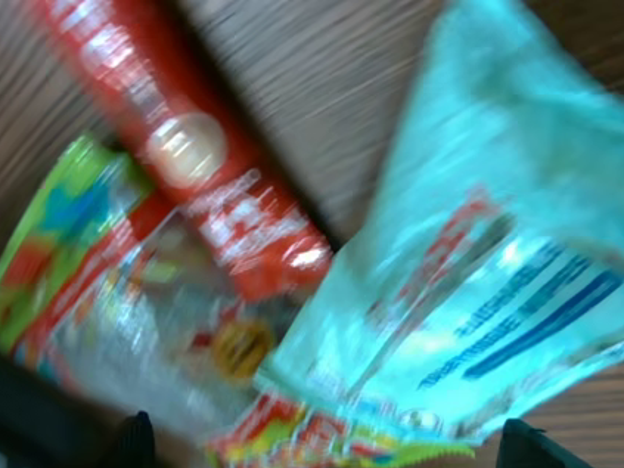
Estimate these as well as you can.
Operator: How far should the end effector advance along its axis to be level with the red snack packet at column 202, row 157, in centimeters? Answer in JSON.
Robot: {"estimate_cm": 5}
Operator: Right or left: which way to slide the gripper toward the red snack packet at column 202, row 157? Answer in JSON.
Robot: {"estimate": "left"}
